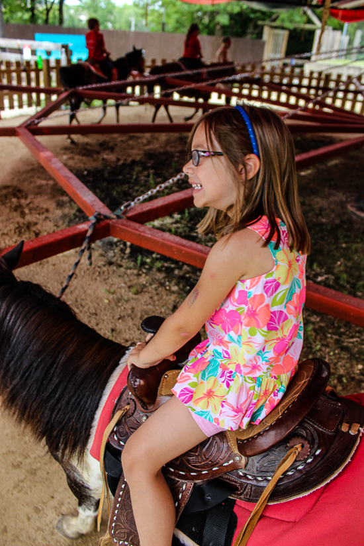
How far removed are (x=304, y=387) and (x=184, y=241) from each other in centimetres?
92

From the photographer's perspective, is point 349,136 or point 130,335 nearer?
point 130,335

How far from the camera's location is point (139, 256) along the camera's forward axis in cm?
355

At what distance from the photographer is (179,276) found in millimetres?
3363

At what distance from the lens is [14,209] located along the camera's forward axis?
3.98 metres

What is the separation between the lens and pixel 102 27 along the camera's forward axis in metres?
39.4

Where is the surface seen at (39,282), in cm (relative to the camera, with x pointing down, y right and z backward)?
(8, -122, -312)

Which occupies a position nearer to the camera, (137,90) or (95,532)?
(95,532)

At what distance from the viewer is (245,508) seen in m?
1.01

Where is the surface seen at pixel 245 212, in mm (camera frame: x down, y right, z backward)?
(-164, 173, -998)

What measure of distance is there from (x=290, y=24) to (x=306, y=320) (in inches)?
901

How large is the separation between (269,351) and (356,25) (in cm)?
3682

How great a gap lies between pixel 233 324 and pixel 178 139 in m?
6.25

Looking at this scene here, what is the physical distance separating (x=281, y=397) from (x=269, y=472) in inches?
8.0

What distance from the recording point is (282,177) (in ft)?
3.35

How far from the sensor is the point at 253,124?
3.23ft

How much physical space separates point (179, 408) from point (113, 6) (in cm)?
5973

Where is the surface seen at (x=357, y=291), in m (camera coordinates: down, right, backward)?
(0.17, 1.58, -3.29)

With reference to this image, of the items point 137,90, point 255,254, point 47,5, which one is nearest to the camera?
point 255,254

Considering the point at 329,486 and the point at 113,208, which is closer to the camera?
the point at 329,486

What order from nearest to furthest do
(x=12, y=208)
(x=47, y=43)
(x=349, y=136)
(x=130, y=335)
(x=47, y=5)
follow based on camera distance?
(x=130, y=335)
(x=12, y=208)
(x=349, y=136)
(x=47, y=43)
(x=47, y=5)

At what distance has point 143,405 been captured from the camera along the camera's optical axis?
110 cm

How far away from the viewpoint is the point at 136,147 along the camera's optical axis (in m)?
6.07
